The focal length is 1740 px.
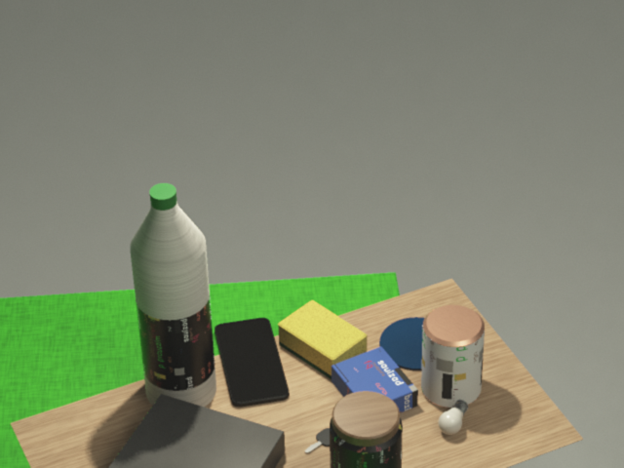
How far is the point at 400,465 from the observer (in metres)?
1.96

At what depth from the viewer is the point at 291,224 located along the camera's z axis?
369.3 cm

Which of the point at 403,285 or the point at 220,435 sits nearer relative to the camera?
the point at 220,435

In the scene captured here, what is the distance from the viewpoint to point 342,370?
2.14 meters

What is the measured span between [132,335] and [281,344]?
0.638 feet

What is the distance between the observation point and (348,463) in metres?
1.93

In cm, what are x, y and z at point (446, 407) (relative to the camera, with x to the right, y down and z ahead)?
(16.3, 21.1, 212.5)

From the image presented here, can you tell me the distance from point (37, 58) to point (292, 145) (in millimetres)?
725

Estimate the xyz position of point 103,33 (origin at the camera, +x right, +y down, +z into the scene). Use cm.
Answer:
(-51.2, -49.3, 428.8)

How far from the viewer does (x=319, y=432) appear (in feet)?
6.88

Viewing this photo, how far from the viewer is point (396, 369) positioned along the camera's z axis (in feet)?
7.03

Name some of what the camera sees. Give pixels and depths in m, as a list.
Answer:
- key (321, 440): 2.088 m
- box (375, 378): 2.130 m

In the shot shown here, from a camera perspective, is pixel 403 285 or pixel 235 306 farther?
pixel 403 285

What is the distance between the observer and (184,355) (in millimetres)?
2071

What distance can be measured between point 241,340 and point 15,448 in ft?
1.05

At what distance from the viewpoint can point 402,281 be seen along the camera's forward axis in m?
3.54

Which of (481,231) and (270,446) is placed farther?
(481,231)

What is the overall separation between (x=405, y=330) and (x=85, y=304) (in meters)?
0.42
